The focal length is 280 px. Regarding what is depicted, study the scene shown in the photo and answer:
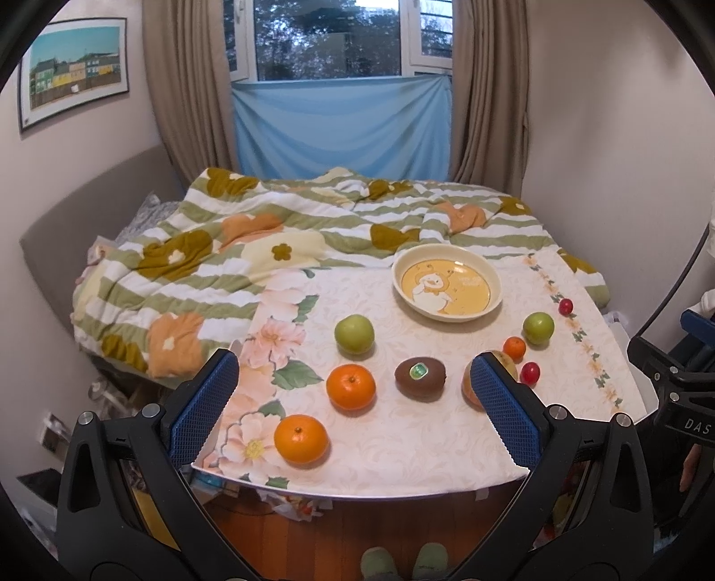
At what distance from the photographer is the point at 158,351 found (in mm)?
606

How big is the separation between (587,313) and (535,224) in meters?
0.743

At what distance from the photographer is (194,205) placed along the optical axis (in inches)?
40.44

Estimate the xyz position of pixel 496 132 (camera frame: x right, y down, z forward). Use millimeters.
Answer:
(819, -814, 1300)

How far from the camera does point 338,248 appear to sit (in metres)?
0.915

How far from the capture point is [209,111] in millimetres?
1178

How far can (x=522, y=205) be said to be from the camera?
3.903ft

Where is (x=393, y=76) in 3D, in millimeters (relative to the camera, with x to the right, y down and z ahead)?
(219, -1133, 1281)

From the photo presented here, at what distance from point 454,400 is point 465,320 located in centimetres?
12.8

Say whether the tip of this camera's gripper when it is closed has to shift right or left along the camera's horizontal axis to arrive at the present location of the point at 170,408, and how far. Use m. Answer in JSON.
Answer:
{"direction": "left", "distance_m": 0.058}

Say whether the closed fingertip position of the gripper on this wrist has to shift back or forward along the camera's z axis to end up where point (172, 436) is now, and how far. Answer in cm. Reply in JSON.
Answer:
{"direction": "back", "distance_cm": 7.5}

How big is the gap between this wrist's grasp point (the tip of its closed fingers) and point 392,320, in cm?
30.6

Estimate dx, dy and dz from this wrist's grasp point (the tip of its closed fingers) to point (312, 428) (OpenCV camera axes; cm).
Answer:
(-4.5, 12.9, 12.5)

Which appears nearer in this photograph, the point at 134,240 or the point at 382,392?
the point at 382,392

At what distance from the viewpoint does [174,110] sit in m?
1.148

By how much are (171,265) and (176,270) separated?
3.1 centimetres

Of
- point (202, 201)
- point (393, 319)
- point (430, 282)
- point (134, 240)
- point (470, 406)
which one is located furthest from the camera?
point (202, 201)

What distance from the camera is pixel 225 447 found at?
26.3 centimetres

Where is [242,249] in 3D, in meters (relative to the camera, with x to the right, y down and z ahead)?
(-0.387, -0.082, 0.885)

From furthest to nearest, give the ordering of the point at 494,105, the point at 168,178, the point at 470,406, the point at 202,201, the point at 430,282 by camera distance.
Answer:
the point at 168,178 → the point at 494,105 → the point at 202,201 → the point at 430,282 → the point at 470,406

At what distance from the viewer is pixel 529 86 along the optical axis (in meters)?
1.035

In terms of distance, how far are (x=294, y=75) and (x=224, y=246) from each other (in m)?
1.105

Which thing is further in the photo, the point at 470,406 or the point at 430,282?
the point at 430,282

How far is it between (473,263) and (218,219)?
3.049 feet

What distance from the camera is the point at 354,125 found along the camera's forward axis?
4.806 feet

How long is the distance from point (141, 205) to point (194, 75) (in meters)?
0.770

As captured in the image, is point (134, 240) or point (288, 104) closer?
point (134, 240)
